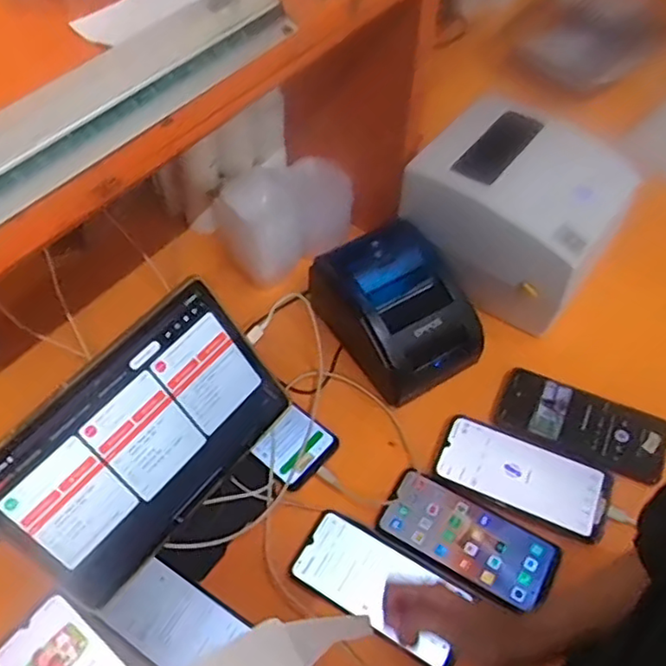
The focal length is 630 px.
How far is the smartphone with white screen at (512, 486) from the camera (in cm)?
64.9
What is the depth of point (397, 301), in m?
0.66
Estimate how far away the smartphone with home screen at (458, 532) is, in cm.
61.0
